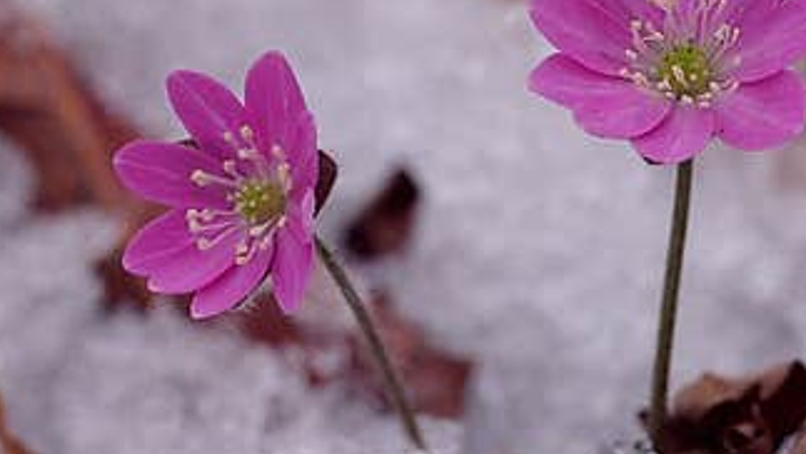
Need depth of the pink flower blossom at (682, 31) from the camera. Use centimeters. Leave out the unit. 26.2
